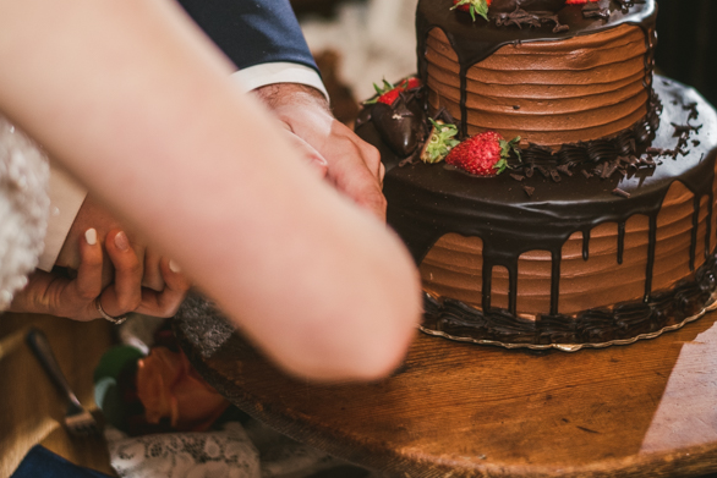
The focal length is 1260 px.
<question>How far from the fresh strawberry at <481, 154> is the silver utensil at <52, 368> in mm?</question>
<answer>373 millimetres</answer>
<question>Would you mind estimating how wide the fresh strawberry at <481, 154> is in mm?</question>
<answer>28 millimetres</answer>
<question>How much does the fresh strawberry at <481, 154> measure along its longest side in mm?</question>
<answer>49 millimetres</answer>
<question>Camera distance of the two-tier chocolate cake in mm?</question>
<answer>851 millimetres</answer>
